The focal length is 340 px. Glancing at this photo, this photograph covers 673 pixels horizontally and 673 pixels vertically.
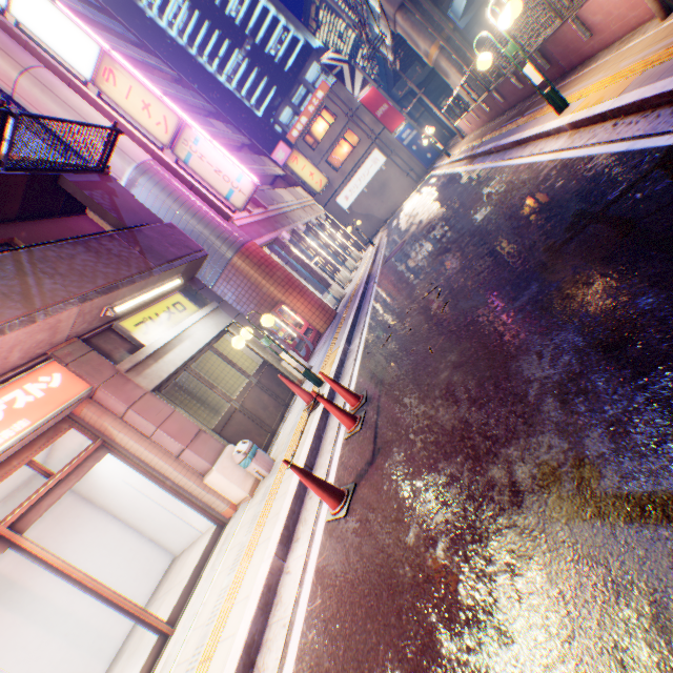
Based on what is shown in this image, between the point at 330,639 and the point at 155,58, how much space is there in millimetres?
31774

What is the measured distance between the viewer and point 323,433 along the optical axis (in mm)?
5809

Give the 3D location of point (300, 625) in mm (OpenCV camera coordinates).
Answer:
(-321, 2557, 2980)

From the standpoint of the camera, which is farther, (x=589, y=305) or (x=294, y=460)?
(x=294, y=460)

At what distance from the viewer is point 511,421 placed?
102 inches

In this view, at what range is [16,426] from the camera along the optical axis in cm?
459

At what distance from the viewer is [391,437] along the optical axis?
3910 millimetres

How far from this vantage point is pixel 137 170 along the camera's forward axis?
1209 cm

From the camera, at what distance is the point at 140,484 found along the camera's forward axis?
682 centimetres

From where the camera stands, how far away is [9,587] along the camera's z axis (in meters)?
5.83

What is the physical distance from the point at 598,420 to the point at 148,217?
380 inches

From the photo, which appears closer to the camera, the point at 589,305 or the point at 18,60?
the point at 589,305

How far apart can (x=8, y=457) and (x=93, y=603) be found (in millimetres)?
3646

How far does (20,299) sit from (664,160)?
790 cm

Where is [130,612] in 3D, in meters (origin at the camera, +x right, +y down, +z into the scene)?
(-2.79, 3.75, 4.57)

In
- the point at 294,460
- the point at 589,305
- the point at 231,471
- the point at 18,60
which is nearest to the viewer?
the point at 589,305

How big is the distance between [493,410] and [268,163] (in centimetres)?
2548

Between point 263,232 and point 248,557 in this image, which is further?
point 263,232

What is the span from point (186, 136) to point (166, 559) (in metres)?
13.8

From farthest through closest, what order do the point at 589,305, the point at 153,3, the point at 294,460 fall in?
1. the point at 153,3
2. the point at 294,460
3. the point at 589,305

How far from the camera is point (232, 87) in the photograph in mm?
56719

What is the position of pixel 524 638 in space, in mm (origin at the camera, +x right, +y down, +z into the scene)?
(896, 1442, 1605)

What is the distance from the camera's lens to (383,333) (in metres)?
7.20
